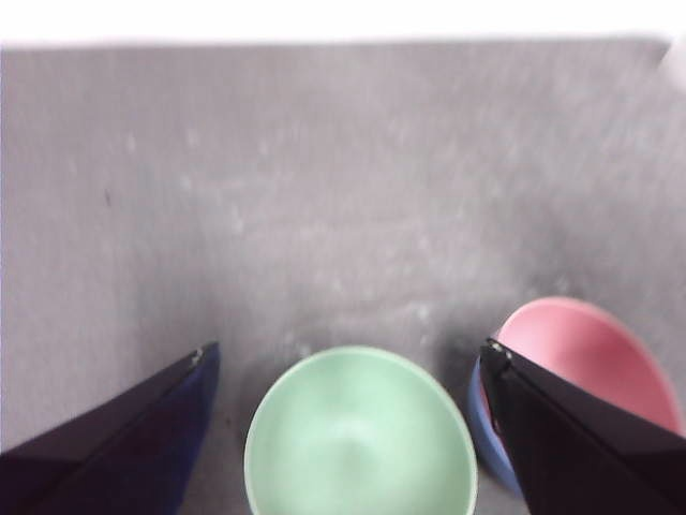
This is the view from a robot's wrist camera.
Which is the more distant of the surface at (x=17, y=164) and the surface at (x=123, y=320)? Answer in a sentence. Looking at the surface at (x=17, y=164) and the surface at (x=123, y=320), the one further back is the surface at (x=17, y=164).
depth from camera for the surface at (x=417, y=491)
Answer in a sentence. From the lens, the surface at (x=417, y=491) is about 35.0 cm away.
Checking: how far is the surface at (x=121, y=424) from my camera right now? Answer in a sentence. The surface at (x=121, y=424) lies at roughly 8.7 cm from the camera.
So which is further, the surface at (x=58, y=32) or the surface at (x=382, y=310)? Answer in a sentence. Of the surface at (x=58, y=32) and the surface at (x=382, y=310), the one with the larger depth is the surface at (x=58, y=32).
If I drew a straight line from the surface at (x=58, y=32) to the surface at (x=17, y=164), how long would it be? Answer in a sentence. The distance of the surface at (x=58, y=32) from the surface at (x=17, y=164) is about 24.1 cm.
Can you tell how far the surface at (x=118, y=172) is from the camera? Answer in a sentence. Seen from the camera, the surface at (x=118, y=172) lies at a depth of 53.1 cm.
